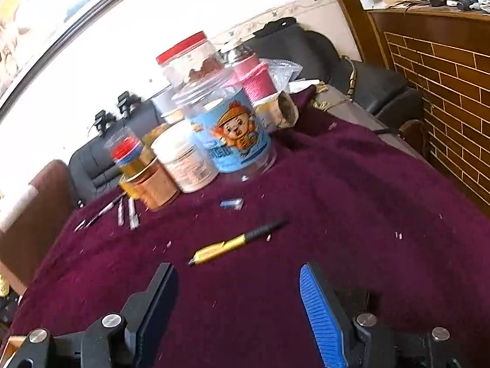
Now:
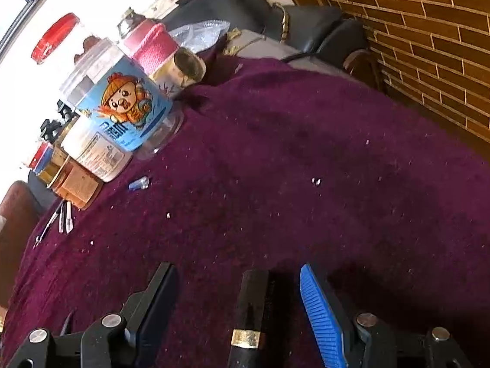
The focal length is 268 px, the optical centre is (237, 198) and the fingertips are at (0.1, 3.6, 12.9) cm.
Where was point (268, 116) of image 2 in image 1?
[367, 178]
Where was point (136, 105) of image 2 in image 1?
[246, 135]
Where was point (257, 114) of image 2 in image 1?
[356, 173]
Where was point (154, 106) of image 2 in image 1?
[259, 140]
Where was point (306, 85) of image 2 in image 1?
[395, 160]
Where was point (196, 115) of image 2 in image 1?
[294, 157]
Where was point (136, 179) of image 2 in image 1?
[228, 198]
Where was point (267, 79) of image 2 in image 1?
[363, 145]
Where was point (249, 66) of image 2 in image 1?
[343, 127]
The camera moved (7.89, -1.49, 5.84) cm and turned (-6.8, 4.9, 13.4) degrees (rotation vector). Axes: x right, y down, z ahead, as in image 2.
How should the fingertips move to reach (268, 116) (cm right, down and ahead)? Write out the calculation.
Same point in image 1: (367, 178)
Lens distortion: too large to triangulate
Depth by eye ≈ 20.7 cm
Right of the camera ≈ 2.5 cm
Down from the camera ≈ -6.6 cm
Offset = (right, down, depth) - fingertips = (2.5, -6.6, 20.7) - (0.1, 3.6, 12.9) = (2.4, -10.2, 7.8) cm
Between the fingers? no
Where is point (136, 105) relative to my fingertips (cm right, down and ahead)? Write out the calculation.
Same point in image 1: (246, 135)
Lens distortion: too large to triangulate
Depth by eye ≈ 30.2 cm
Right of the camera ≈ -12.6 cm
Down from the camera ≈ -11.6 cm
Offset = (right, down, depth) - fingertips = (-12.6, -11.6, 30.2) - (0.1, 3.6, 12.9) = (-12.7, -15.2, 17.3) cm
Between the fingers? no
